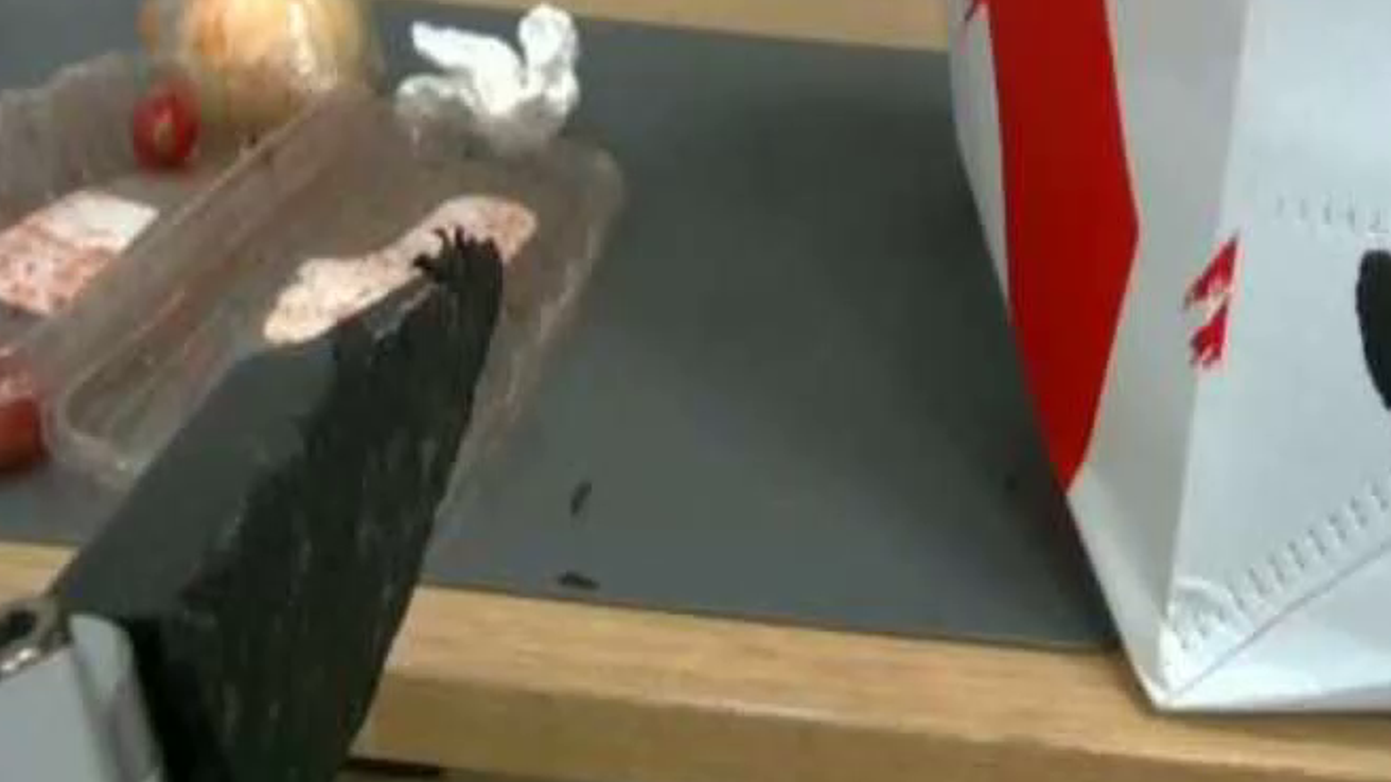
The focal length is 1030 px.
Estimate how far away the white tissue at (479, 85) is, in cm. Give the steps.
Actual span ≈ 8.1 cm
Edge pixels: (398, 98), (576, 70)
Span in the image = √((576 − 398)² + (98 − 70)²) = 180 px
Depth = focal length × actual span / span in the image = 1030 × 8.1 / 180 = 46.4 cm
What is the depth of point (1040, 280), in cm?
27.4
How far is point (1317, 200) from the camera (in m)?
0.220
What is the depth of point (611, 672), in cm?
25.5
